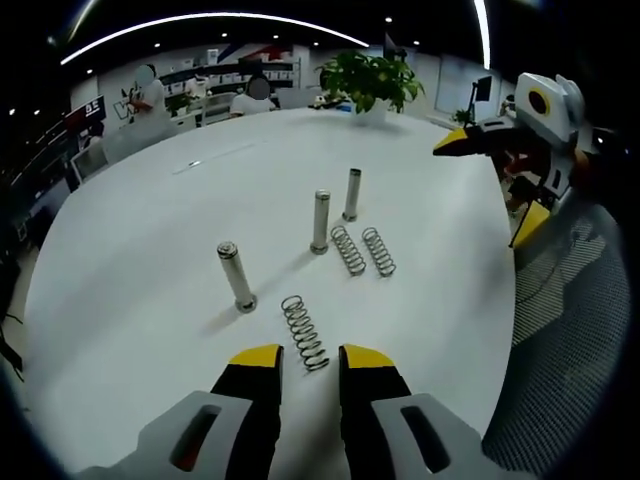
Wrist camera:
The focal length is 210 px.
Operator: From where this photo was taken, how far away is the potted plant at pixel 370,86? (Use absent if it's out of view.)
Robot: 56.8 cm
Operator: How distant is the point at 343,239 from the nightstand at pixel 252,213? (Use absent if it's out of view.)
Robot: absent
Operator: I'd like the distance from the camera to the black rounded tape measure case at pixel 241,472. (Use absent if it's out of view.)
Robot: absent
